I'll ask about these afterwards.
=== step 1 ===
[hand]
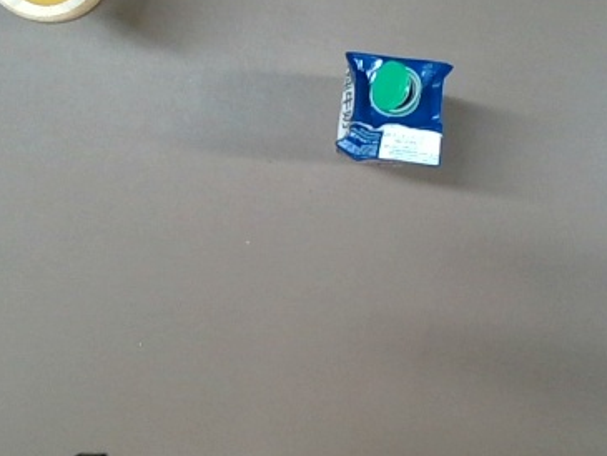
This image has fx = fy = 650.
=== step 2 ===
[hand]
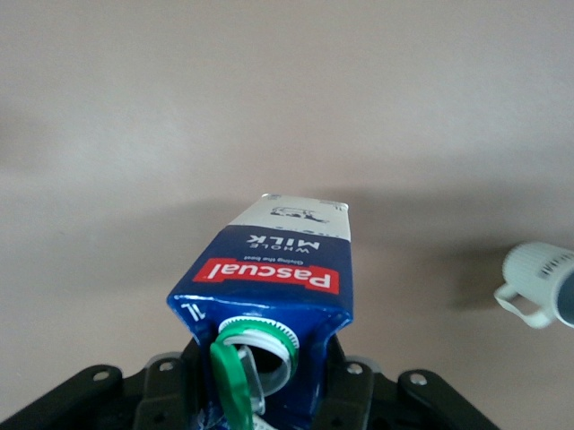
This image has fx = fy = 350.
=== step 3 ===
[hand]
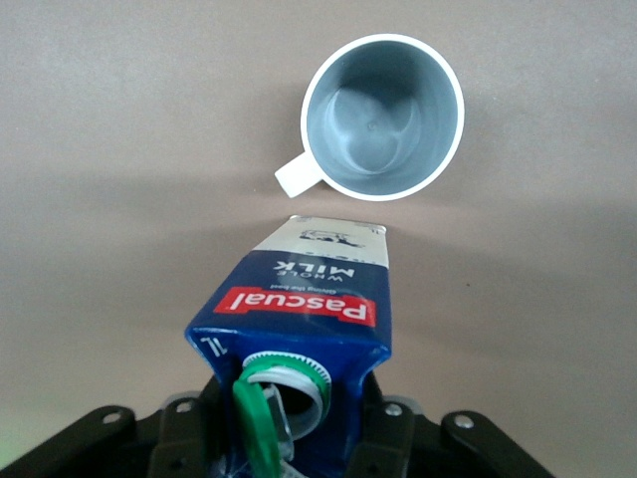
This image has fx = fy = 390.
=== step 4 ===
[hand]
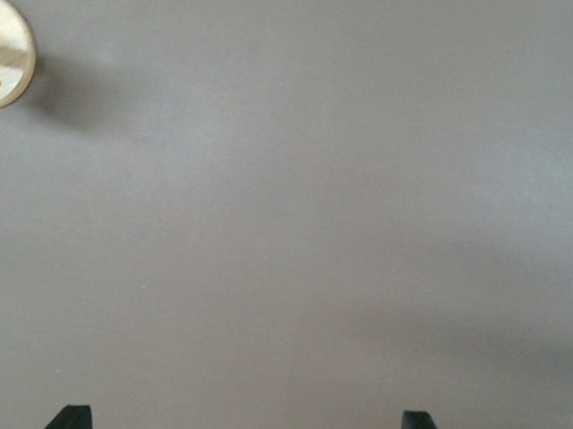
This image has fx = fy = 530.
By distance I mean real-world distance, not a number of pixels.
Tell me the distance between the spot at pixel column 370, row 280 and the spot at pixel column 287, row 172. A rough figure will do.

16cm

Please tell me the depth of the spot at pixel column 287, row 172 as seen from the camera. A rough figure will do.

60cm

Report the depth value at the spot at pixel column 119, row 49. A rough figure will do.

60cm

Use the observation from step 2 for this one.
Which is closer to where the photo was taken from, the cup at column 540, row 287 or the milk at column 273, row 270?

the milk

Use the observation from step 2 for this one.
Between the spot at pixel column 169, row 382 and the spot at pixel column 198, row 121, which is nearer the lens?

the spot at pixel column 169, row 382

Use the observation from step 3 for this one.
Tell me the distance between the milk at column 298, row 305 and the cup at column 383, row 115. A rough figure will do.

20cm

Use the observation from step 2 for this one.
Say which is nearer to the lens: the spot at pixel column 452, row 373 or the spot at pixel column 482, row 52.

the spot at pixel column 482, row 52

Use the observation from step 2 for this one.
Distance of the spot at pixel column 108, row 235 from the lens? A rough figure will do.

47cm

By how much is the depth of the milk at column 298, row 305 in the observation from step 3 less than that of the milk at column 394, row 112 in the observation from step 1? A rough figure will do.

29cm

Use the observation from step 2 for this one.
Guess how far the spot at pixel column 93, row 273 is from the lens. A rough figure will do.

48cm

